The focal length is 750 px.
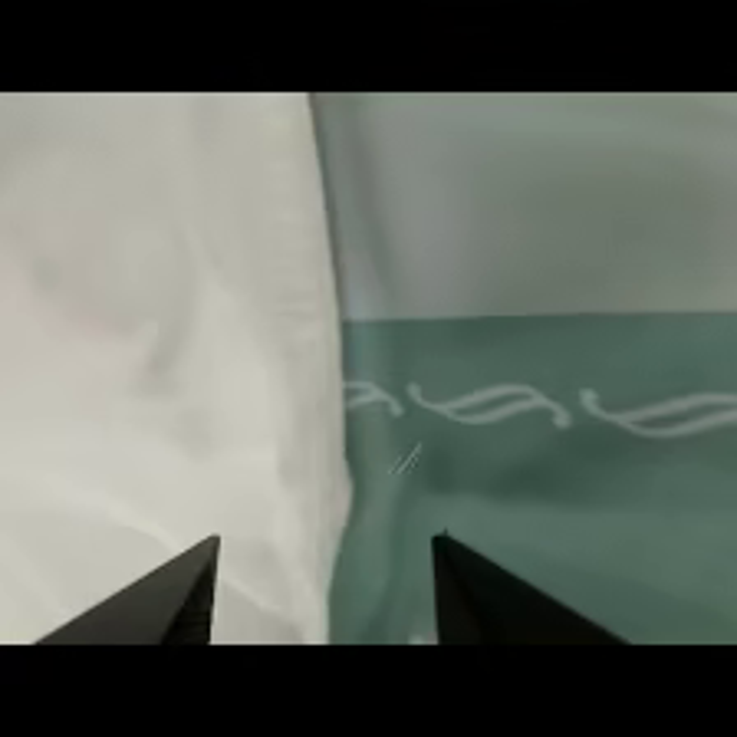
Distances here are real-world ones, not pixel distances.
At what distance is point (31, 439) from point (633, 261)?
22.2 centimetres

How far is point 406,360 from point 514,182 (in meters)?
0.05

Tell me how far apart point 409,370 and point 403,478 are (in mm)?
35

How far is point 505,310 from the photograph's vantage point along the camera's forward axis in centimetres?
15.8

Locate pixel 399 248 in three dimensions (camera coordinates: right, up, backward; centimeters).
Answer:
(1.7, 3.4, -15.7)

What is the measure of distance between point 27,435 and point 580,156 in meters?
0.22

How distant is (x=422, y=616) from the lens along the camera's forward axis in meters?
0.23

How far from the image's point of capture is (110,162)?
18.8cm

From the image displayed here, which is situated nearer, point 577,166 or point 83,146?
point 577,166

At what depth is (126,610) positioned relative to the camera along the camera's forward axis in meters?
0.14

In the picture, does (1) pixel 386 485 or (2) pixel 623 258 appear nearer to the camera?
(2) pixel 623 258

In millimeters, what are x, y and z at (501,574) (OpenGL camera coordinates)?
(40, -36, -166)

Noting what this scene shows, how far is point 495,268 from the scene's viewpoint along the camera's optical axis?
153 millimetres

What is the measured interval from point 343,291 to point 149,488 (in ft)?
0.40

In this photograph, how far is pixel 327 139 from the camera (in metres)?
0.15

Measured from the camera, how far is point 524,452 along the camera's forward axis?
0.18 meters

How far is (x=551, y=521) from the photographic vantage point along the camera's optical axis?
0.18 m

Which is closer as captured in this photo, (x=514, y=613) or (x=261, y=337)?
(x=514, y=613)

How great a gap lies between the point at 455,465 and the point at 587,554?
0.123 ft

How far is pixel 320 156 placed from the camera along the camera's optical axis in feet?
0.52

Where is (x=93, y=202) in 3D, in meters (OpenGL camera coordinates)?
(-0.060, 0.055, -0.199)
